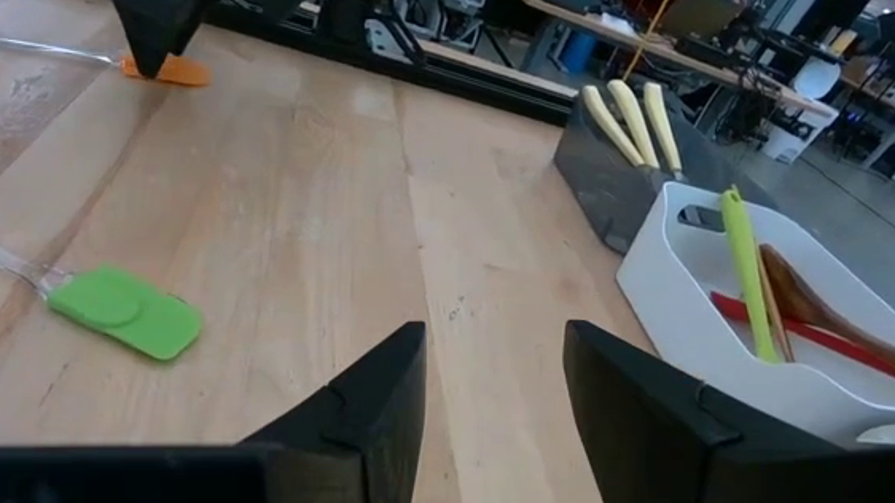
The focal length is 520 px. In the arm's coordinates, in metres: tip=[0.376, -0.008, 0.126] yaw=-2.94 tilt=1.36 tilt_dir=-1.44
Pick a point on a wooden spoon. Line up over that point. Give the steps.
Wooden spoon: pixel (824, 322)
Where the gripper would land: below the picture
Offset right in the picture ≈ 0.271 m
Offset up in the picture ≈ 0.175 m
Picture right, in the arm's axes = (cos(yaw), sin(yaw)) = (cos(-2.94), sin(-2.94)) = (-0.980, -0.200)
Picture up, in the arm's axes = (-sin(yaw), cos(yaw)) = (0.200, -0.980)
Move = offset right · picture right + offset up · picture up = 0.271 · (-0.980, -0.200) + 0.175 · (0.200, -0.980) = (-0.231, -0.226) m
Goal = tip + move = (0.376, -0.008) + (-0.231, -0.226) = (0.145, -0.234) m
Distance to move = √((-0.231)² + (-0.226)²) = 0.323 m
Lined up before the move (within 0.02 m)? 0.323 ≥ 0.02, so no
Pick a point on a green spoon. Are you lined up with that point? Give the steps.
Green spoon: pixel (744, 274)
Where the gripper would land: below the picture
Offset right in the picture ≈ 0.229 m
Offset up in the picture ≈ 0.210 m
Picture right, in the arm's axes = (cos(yaw), sin(yaw)) = (cos(-2.94), sin(-2.94)) = (-0.980, -0.200)
Picture up, in the arm's axes = (-sin(yaw), cos(yaw)) = (0.200, -0.980)
Move = offset right · picture right + offset up · picture up = 0.229 · (-0.980, -0.200) + 0.210 · (0.200, -0.980) = (-0.182, -0.252) m
Goal = tip + move = (0.376, -0.008) + (-0.182, -0.252) = (0.194, -0.260) m
Distance to move = √((-0.182)² + (-0.252)²) = 0.311 m
Lined up (within 0.02 m)? 0.311 ≥ 0.02, so no
